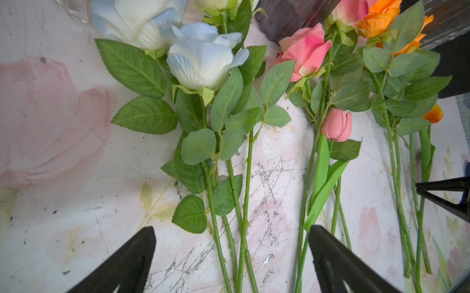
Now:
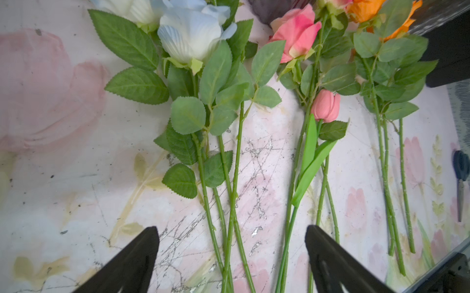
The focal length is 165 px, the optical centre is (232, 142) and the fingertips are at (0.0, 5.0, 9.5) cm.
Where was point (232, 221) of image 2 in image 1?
[243, 250]
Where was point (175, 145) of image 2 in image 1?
[184, 174]
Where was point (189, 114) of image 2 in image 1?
[200, 144]
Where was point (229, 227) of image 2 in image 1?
[239, 257]
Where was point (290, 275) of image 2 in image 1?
out of view
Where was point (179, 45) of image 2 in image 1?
[189, 73]
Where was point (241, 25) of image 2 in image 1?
[254, 50]
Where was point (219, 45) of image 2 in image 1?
[231, 72]
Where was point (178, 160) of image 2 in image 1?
[186, 188]
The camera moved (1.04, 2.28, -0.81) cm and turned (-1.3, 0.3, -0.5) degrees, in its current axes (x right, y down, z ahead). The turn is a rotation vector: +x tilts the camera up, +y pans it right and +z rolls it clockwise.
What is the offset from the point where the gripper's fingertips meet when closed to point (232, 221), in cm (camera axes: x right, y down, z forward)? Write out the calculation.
Match in image 1: (243, 250)
Lens distortion: small
Corrected for the turn = (243, 250) rotated by (1.3, -0.3, 0.5) degrees = (241, 245)
Shift in y = 245 - 221 = 24 px
Pixels from centre = 245 - 142 = 103 px
Depth = (focal length * move down - pixels from centre * move ahead) / shift = (165 * 2.28 - 103 * (-0.81)) / 24 = (376.2 - (-83.43)) / 24 = 459.63 / 24 = 19.2 cm
Right of the camera ~ 0.0 cm
Down from the camera ~ 8.5 cm
Offset = (right, down, depth) - fingertips = (0.0, 8.5, 19.2) - (0.0, 5.0, 9.5) = (0.0, 3.5, 9.7) cm
Would closing now pinch that exact spot? no
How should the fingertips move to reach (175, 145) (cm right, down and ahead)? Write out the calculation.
Match in image 1: (184, 174)
Lens distortion: small, but non-square pixels can throw off triangulation
Depth by eye ~ 17.5 cm
Right of the camera = (x - centre x) * depth / focal length = (175 - 232) * 17.5 / 165 = -6.0 cm
Down from the camera = (y - centre y) * depth / focal length = (145 - 142) * 17.5 / 165 = 0.3 cm
Offset = (right, down, depth) - fingertips = (-6.0, 0.3, 17.5) - (0.0, 5.0, 9.5) = (-6.0, -4.7, 8.0) cm
Would closing now pinch that exact spot? no
